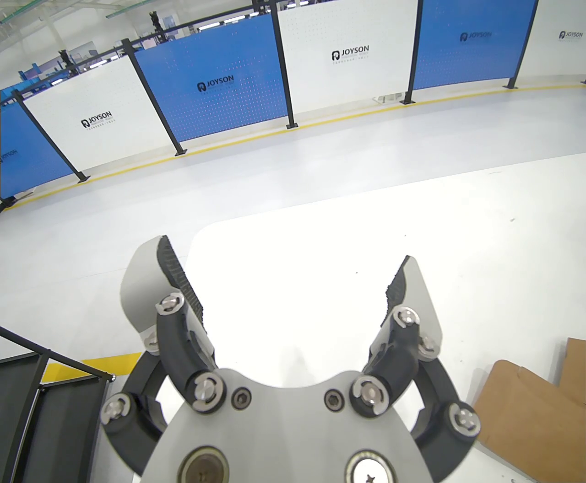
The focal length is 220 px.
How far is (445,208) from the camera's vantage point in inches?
14.95

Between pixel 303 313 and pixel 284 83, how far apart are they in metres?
2.719

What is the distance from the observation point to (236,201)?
5.845ft

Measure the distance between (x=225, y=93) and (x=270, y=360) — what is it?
277.2cm

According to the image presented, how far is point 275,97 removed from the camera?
2.380 meters

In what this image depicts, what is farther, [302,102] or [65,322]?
[302,102]

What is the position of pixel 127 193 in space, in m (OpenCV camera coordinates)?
(-1.701, -0.575, 2.283)

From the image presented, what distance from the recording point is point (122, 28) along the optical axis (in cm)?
282.1

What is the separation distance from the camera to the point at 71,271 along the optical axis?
160.3cm

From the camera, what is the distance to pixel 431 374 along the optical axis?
77mm

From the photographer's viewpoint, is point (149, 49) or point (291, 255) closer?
point (291, 255)

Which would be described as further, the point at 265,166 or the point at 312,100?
the point at 312,100

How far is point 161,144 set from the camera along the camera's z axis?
2.578 meters

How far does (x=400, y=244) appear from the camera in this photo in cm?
34.7

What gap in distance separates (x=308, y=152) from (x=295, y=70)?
3.115 ft

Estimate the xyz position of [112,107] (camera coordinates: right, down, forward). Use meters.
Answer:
(-1.861, -1.509, 2.218)

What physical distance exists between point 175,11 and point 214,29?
5.679ft

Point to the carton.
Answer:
(526, 411)
